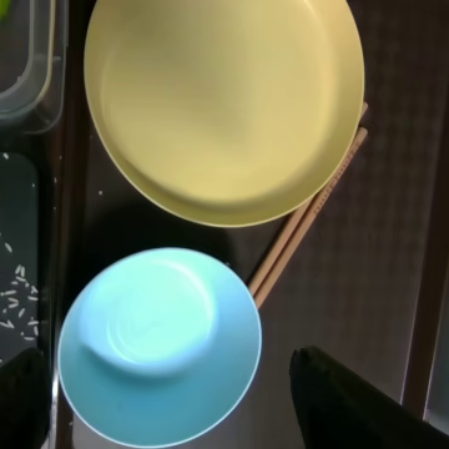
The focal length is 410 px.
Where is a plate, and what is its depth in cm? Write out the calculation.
Location: (225, 106)
Endpoints: (91, 114), (361, 114)
Span in the image = 361 − 91 = 270 px
Actual span ≈ 17.9 cm
Depth = focal length × actual span / span in the image = 410 × 17.9 / 270 = 27.2 cm
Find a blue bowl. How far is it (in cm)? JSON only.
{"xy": [159, 343], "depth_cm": 27.6}
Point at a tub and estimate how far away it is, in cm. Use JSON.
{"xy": [46, 75], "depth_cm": 23.6}
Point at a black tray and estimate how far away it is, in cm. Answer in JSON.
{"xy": [21, 213], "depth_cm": 24.6}
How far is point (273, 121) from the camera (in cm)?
27.7
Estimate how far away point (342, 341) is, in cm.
31.6
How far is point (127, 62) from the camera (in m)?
0.249
